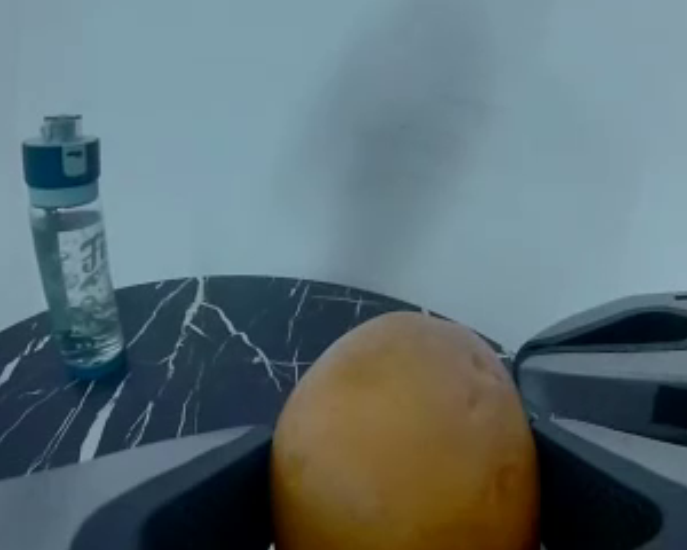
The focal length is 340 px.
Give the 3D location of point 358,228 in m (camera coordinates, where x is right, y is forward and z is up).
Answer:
(0.026, 0.638, 0.087)

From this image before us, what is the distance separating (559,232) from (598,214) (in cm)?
8.2

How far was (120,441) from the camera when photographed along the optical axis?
0.29 metres

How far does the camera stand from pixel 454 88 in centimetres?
50.4

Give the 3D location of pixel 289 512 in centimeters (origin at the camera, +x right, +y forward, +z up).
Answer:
(-1.6, 8.2, -6.1)

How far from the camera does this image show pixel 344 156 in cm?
59.6

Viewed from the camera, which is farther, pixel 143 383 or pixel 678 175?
pixel 678 175

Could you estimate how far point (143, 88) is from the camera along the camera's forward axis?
632mm

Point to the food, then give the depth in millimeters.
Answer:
(408,489), 69 millimeters

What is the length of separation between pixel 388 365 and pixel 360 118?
557mm

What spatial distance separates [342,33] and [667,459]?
0.65 m

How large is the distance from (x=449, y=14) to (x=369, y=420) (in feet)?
2.02

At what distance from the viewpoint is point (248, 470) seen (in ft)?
0.28

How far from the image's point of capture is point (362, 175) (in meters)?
0.60

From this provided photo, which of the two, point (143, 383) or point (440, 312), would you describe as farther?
point (440, 312)

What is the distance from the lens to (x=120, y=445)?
28.7 centimetres

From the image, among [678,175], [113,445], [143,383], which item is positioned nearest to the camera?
[113,445]

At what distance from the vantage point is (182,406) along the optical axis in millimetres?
342
